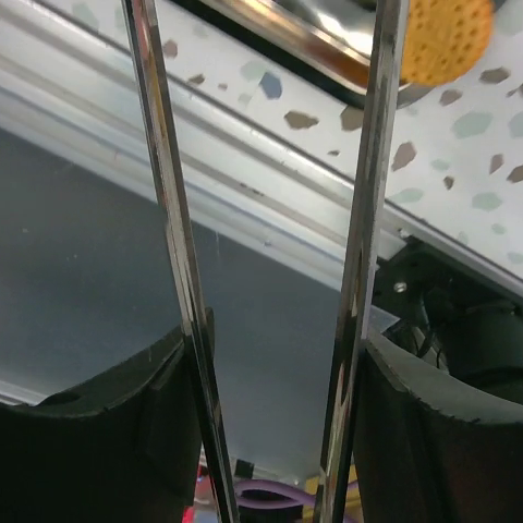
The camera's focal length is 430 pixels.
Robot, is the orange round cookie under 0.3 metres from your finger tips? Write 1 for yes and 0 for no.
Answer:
1
